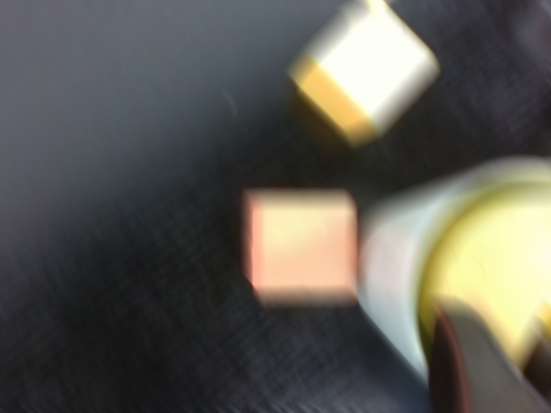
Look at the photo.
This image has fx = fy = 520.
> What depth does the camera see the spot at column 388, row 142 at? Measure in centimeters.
About 25.1cm.
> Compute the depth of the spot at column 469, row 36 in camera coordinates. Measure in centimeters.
About 26.4cm.
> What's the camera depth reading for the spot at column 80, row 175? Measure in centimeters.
About 23.0cm.
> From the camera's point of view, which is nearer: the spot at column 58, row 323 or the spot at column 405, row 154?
The spot at column 58, row 323.
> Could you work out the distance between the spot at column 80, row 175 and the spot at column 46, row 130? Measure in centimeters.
About 2.7cm.
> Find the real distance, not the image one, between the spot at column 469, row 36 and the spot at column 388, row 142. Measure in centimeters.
About 7.1cm.
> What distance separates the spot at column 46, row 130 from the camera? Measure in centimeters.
About 23.5cm.
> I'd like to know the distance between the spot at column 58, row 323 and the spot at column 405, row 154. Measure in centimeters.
About 17.2cm.
